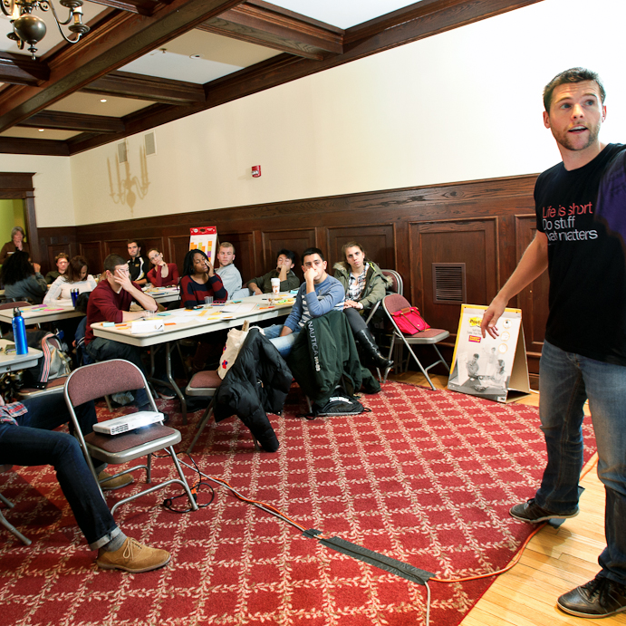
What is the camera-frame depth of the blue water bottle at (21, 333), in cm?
332.0
